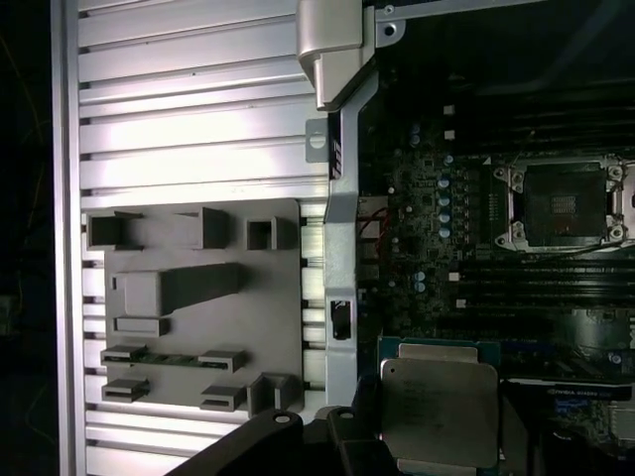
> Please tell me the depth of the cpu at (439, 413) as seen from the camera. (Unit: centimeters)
I'd estimate 15 cm.
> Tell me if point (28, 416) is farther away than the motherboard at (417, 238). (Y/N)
Y
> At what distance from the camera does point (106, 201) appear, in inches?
About 17 in.
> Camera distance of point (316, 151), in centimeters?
Roughly 22 cm from the viewpoint.
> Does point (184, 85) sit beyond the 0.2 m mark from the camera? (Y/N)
Y
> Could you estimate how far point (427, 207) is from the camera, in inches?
Depth: 13 in.
